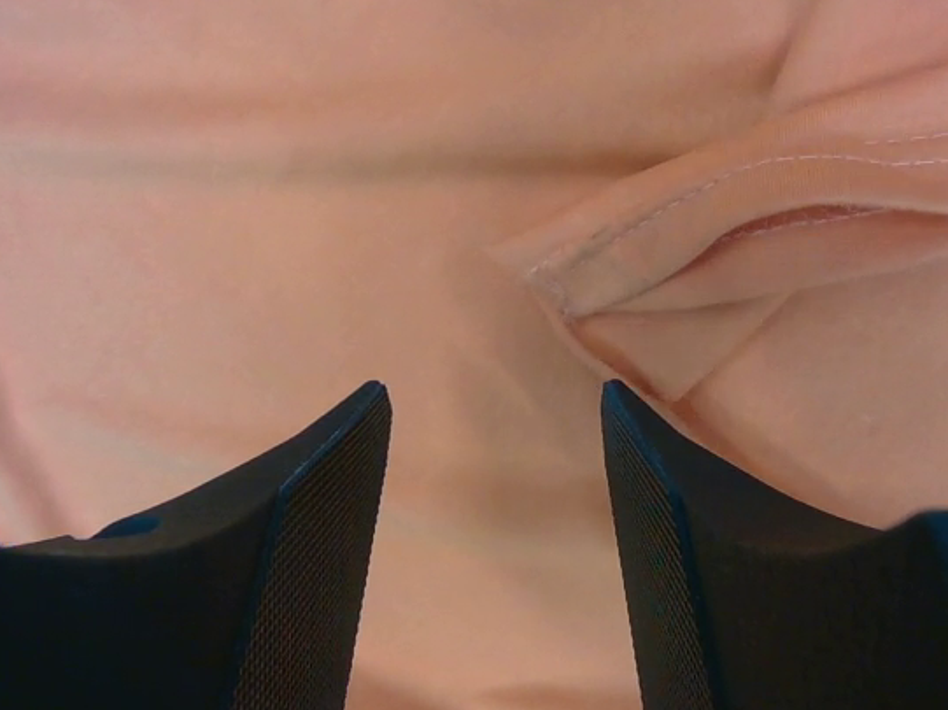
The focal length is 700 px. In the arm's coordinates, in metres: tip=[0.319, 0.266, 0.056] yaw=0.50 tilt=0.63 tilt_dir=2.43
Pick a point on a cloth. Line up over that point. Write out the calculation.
Cloth: pixel (281, 128)
Going straight down, the gripper lands at: (530, 345)
Gap right in the picture ≈ -0.066 m
Gap up in the picture ≈ 0.055 m
Picture right, in the arm's axes = (cos(yaw), sin(yaw)) = (cos(0.50), sin(0.50)) = (0.878, 0.479)
Picture up, in the arm's axes = (-sin(yaw), cos(yaw)) = (-0.479, 0.878)
Move = gap right * picture right + gap up * picture up = -0.066 * (0.878, 0.479) + 0.055 * (-0.479, 0.878) = (-0.084, 0.017) m
New position = tip + move = (0.319, 0.266) + (-0.084, 0.017) = (0.235, 0.283) m
Distance to move = sqrt((-0.084)^2 + 0.017^2) = 0.086 m
Lined up to begin with (within 0.02 m)? 0.086 >= 0.02, so no
